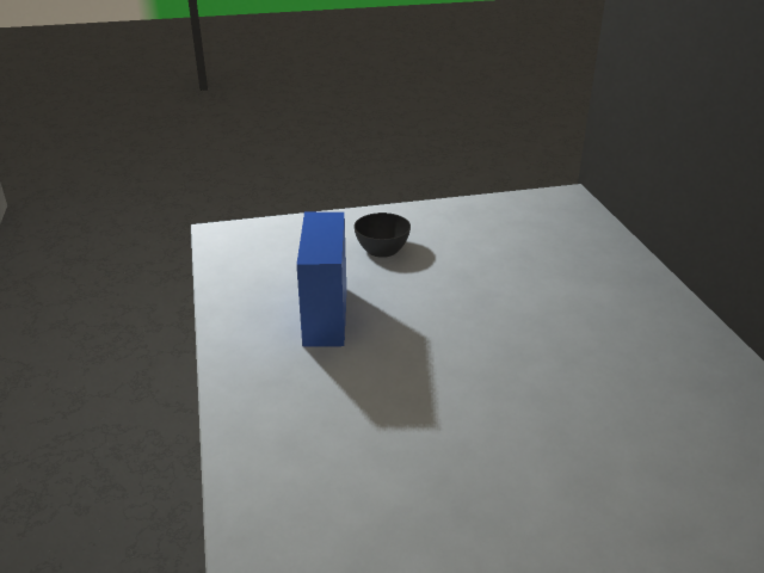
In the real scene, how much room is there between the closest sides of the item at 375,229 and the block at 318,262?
80 mm
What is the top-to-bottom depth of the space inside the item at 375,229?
38 mm
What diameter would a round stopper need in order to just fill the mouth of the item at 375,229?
82 mm
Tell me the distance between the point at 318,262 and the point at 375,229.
300 mm
